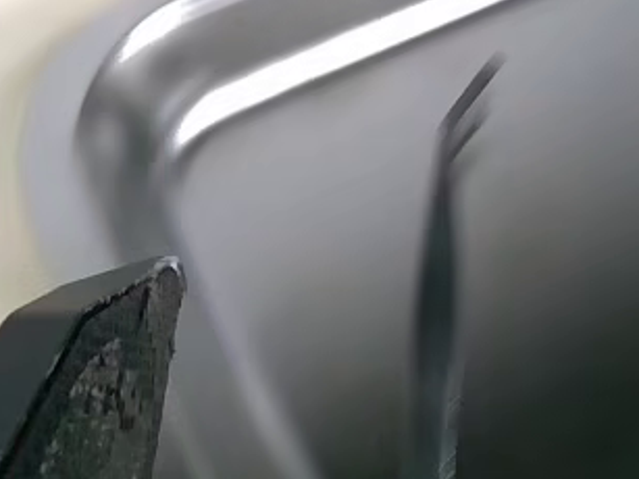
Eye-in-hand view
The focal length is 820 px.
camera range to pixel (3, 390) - 0.068m
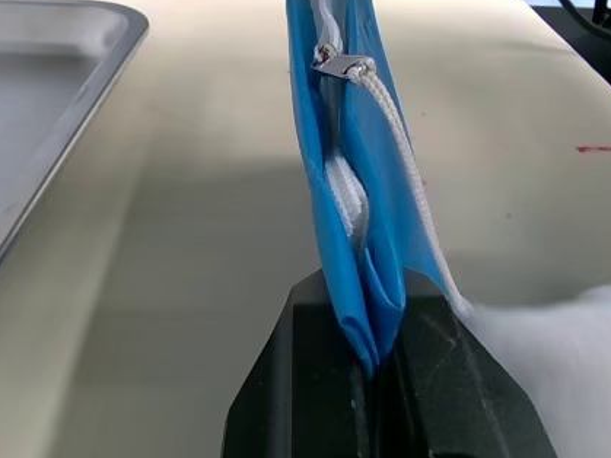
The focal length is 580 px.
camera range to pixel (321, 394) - 0.062m
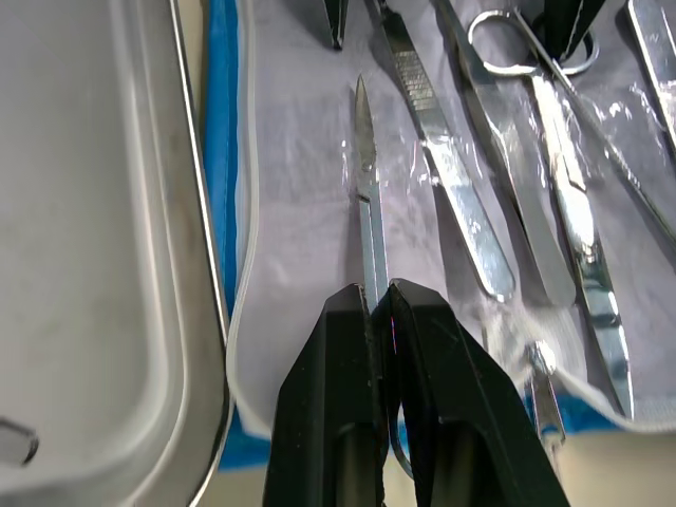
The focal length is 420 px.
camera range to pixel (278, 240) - 0.113m
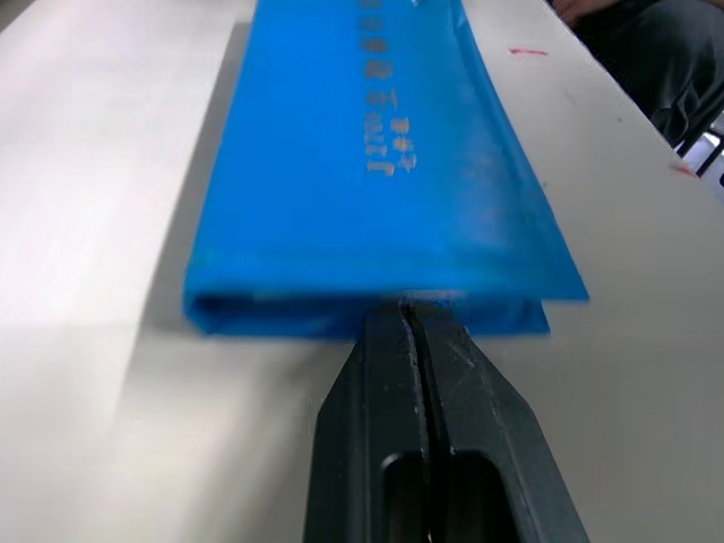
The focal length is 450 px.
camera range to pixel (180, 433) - 0.086m
